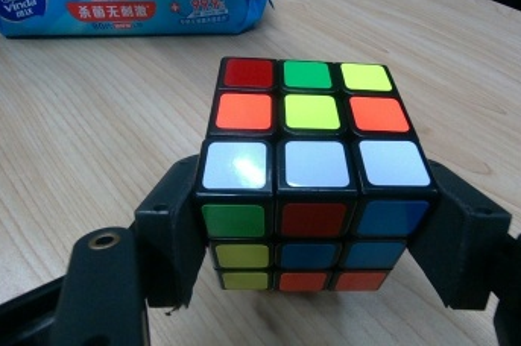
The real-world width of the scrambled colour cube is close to 5.2 centimeters.
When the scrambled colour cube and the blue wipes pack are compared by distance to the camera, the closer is the scrambled colour cube.
